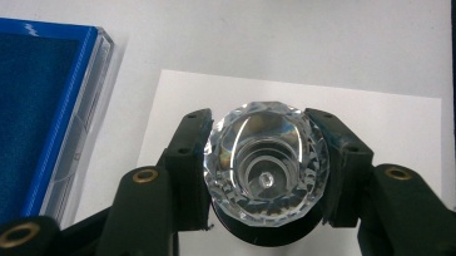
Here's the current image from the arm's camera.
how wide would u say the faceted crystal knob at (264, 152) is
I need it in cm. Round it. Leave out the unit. 4
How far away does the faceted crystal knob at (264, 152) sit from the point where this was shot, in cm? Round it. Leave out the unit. 9
